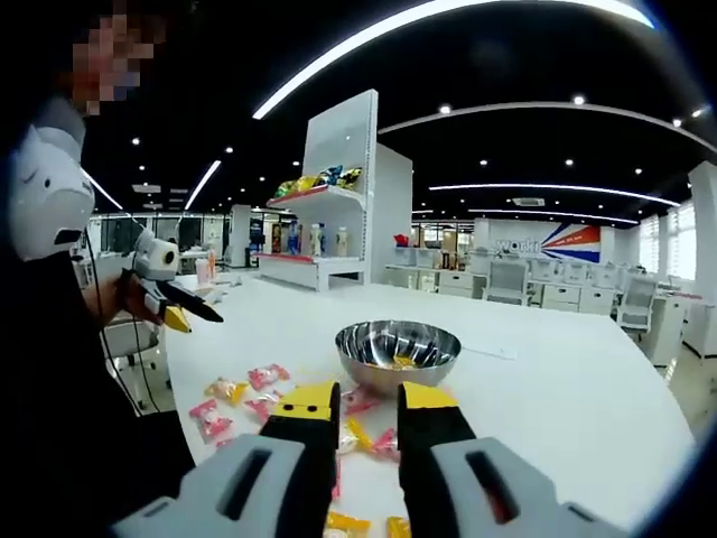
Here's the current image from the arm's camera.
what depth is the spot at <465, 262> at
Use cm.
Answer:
Around 260.7 cm
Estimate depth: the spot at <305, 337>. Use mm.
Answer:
Around 571 mm
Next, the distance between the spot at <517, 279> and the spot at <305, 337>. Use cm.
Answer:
Around 214.5 cm
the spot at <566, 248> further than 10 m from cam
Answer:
No
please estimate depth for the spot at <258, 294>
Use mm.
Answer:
Around 1029 mm
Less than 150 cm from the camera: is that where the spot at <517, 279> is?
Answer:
No
